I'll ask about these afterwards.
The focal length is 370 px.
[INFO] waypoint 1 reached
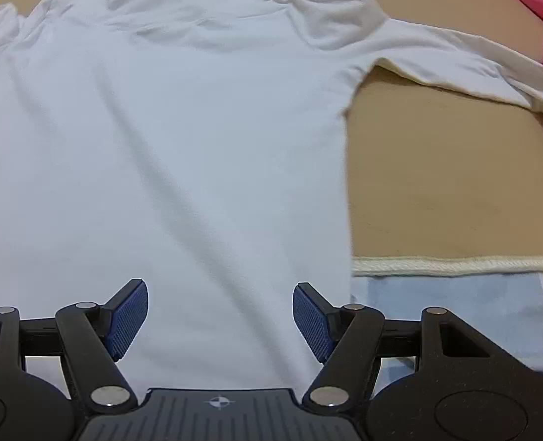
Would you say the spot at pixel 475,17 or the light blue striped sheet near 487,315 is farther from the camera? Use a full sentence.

Comparing how far the spot at pixel 475,17 and the light blue striped sheet near 487,315 are from the camera, the farther is the spot at pixel 475,17.

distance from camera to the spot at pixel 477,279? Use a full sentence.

The scene depth at the spot at pixel 477,279 is 32.0 cm.

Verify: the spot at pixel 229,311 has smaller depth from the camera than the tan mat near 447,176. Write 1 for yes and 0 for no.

1

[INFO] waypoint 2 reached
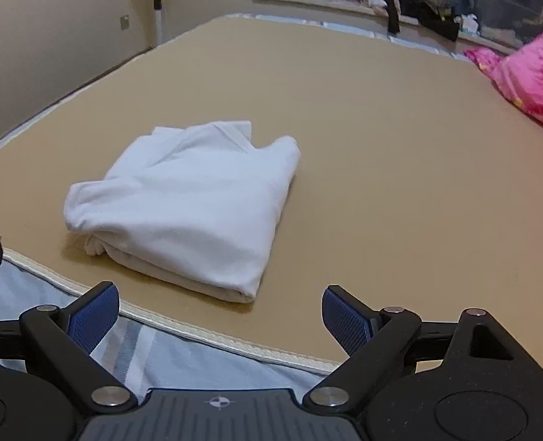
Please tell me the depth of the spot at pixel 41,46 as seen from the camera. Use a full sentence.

In this image, the depth of the spot at pixel 41,46 is roughly 155.2 cm.

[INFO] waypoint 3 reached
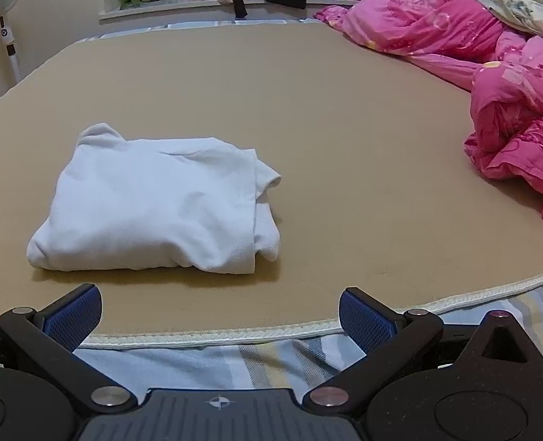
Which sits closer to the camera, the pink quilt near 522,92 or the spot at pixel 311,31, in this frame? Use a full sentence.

The pink quilt near 522,92 and the spot at pixel 311,31 differ in depth, and the closer of them is the pink quilt near 522,92.

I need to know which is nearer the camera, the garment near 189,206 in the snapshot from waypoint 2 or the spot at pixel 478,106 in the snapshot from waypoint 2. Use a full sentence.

Comparing how far the garment near 189,206 in the snapshot from waypoint 2 and the spot at pixel 478,106 in the snapshot from waypoint 2 are from the camera, the nearer is the garment near 189,206 in the snapshot from waypoint 2.

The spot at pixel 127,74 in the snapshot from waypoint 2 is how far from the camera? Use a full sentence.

Seen from the camera, the spot at pixel 127,74 in the snapshot from waypoint 2 lies at a depth of 93.8 cm.

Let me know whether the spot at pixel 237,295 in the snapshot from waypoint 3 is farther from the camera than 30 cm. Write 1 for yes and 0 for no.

1

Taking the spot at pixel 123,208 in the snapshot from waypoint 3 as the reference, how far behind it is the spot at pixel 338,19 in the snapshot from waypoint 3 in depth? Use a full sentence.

From the viewpoint, the spot at pixel 338,19 in the snapshot from waypoint 3 is farther than the spot at pixel 123,208 in the snapshot from waypoint 3 by approximately 110.9 cm.

